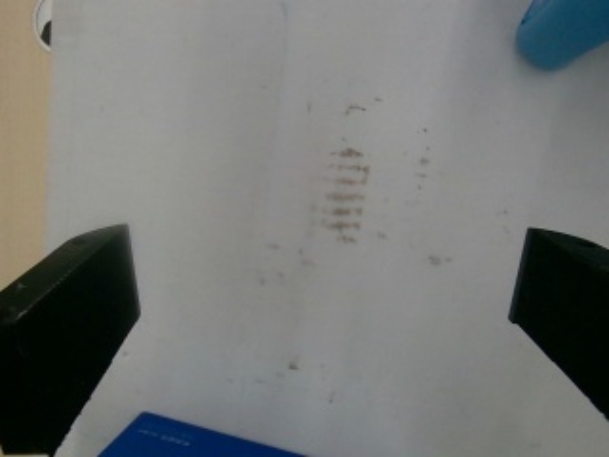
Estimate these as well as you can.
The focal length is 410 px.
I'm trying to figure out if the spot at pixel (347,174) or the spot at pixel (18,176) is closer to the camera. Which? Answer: spot at pixel (347,174)
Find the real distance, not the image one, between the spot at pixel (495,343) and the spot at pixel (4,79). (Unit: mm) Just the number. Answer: 488
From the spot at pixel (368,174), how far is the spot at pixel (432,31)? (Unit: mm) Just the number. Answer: 110
